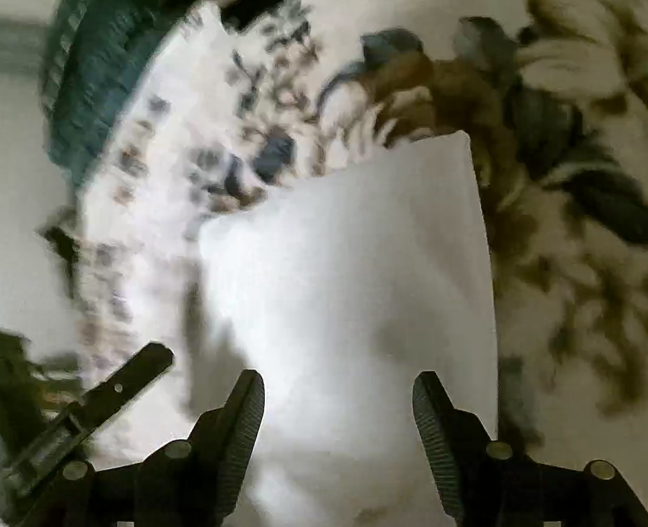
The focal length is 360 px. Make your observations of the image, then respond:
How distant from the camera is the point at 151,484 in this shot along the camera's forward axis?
0.063m

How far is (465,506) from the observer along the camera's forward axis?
0.188 ft

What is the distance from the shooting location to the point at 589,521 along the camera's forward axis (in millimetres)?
43

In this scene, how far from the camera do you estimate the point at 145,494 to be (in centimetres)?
6.0

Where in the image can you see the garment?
(370, 268)

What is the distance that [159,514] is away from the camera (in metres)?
0.055

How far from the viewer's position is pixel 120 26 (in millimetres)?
450
